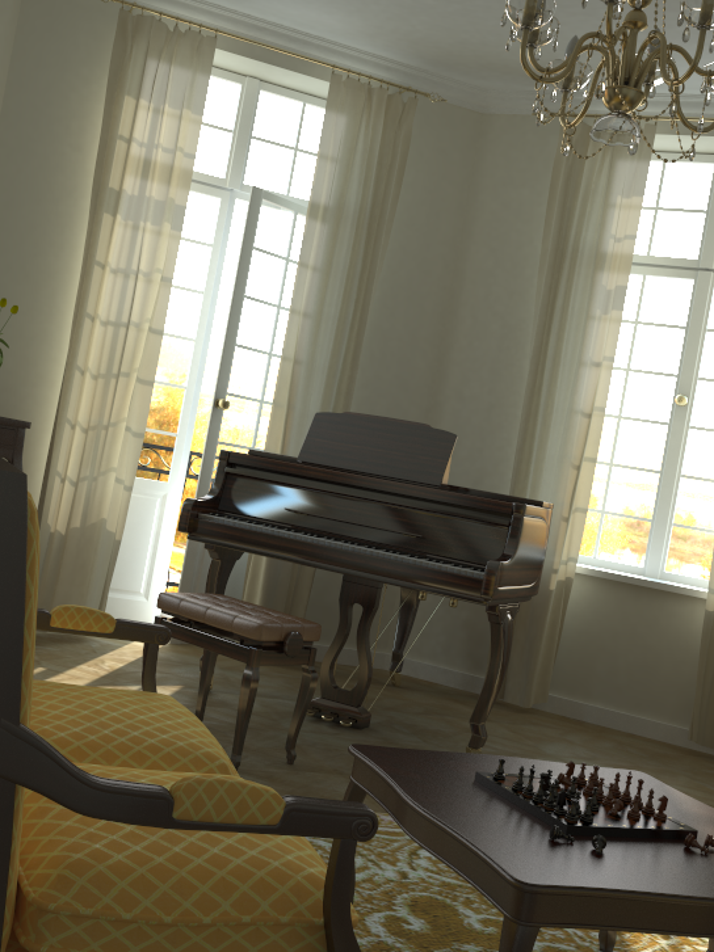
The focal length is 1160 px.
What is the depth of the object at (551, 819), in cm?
267.3
